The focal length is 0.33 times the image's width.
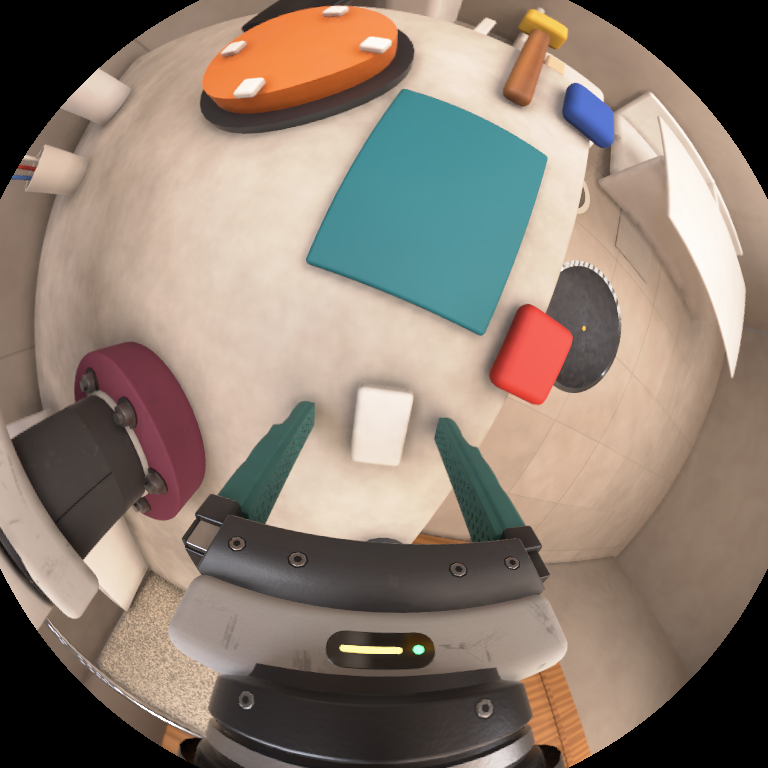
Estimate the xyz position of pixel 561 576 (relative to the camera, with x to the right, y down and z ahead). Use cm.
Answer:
(159.8, 173.3, 144.8)

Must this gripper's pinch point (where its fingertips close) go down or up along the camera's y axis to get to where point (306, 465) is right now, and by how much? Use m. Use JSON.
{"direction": "down", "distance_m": 0.038}

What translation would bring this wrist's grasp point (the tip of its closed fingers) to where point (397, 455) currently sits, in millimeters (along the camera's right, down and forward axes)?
(14, 23, 0)

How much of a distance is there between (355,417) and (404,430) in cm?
3.2

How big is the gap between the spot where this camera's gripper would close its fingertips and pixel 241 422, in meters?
0.104

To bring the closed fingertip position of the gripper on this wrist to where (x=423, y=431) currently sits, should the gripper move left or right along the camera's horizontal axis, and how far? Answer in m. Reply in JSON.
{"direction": "right", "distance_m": 0.033}

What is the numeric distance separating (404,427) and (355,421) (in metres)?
0.031

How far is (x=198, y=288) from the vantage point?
14.3 centimetres

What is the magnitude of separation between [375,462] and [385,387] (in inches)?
2.06

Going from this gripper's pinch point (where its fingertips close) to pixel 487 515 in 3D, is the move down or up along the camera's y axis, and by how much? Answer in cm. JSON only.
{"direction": "down", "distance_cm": 2.3}

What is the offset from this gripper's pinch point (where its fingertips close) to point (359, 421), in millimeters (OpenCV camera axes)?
(-10, -1, -7)

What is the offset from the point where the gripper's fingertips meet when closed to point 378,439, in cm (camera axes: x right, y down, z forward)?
(0.2, 1.1, -0.4)

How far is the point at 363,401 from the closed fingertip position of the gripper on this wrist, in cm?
1.9

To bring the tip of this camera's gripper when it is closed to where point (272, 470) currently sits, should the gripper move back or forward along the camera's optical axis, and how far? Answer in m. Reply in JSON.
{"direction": "back", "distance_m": 0.077}

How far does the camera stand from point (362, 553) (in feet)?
0.166

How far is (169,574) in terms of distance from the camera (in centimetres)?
27.4

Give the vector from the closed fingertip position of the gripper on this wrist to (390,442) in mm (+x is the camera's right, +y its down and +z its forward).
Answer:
(9, 13, -3)

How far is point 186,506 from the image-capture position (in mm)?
205

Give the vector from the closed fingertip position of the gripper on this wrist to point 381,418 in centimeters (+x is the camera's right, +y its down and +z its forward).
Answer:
(0.4, -0.3, -0.8)

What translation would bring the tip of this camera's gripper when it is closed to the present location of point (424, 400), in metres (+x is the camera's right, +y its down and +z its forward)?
(0.032, -0.014, 0.004)
